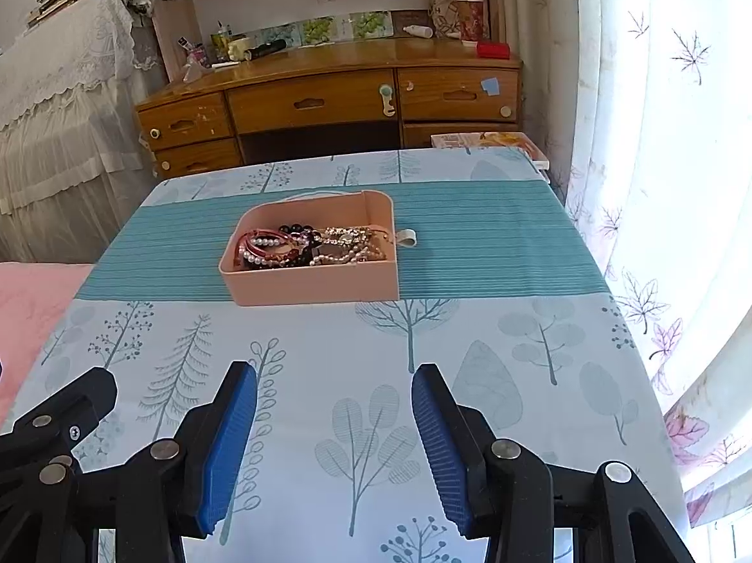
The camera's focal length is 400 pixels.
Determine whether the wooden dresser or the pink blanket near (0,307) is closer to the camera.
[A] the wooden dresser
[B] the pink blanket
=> [B]
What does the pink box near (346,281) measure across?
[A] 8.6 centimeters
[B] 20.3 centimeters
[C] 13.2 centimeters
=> [B]
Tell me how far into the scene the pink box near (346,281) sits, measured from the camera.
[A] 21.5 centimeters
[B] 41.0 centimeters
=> [B]
